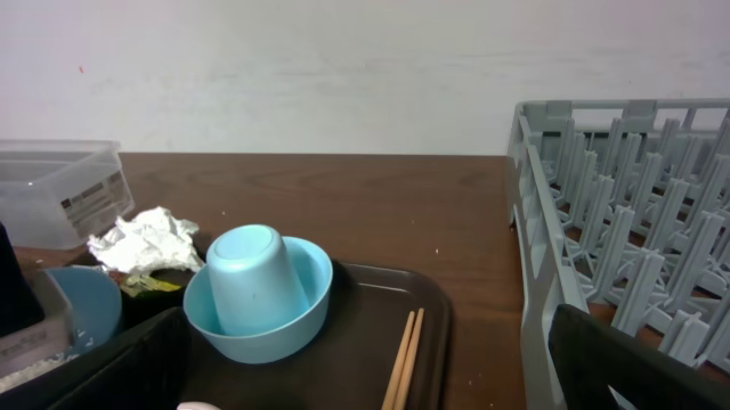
[request] If the pale blue-white cup were shoved sideways into the tissue, which side of the pale blue-white cup would take the hit, left or right, as the camera sees it?
A: left
B: right
[reply] A
[request] Suppose the pale blue-white cup was accidentally set down in the tissue's spot. To return it, should it go right or left in this view?
A: left
B: right
[reply] B
[request] Adding atmospheric haze in post, where far objects fade toward gray, which of the tissue or the pale blue-white cup would fade more toward gray?
A: the pale blue-white cup
B: the tissue
[reply] B
